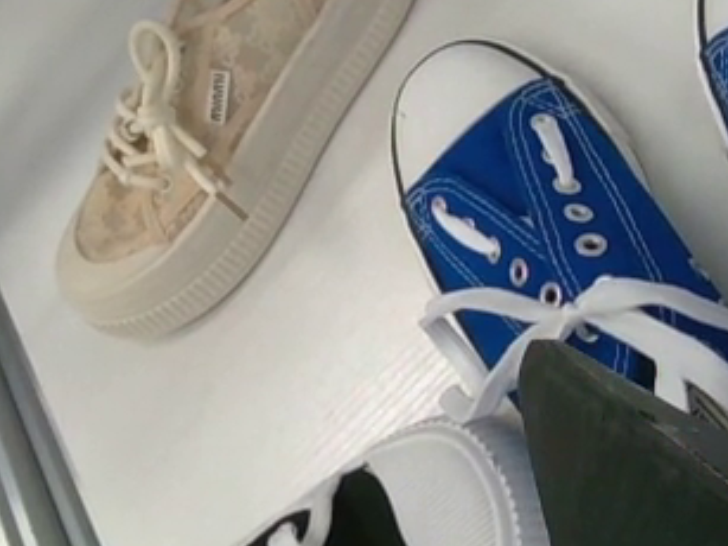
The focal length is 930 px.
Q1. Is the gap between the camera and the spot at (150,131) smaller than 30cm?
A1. no

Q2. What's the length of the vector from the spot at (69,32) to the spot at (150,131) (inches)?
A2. roughly 10in

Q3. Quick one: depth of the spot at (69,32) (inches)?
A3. roughly 25in

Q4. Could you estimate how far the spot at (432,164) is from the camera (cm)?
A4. roughly 37cm

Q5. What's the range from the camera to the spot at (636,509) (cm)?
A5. roughly 11cm

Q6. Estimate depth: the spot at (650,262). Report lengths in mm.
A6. roughly 287mm

